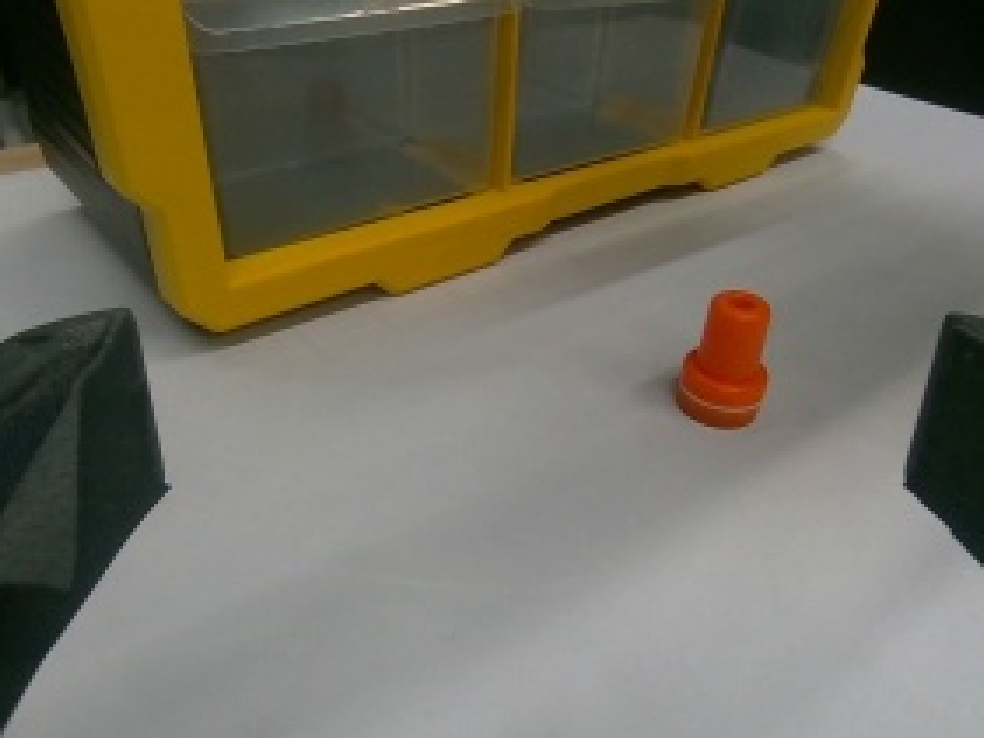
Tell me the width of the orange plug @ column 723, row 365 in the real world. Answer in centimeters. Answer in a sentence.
The breadth of the orange plug @ column 723, row 365 is about 2.4 cm.
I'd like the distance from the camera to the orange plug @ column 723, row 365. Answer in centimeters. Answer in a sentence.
From where the picture was taken, the orange plug @ column 723, row 365 is about 22.7 cm away.
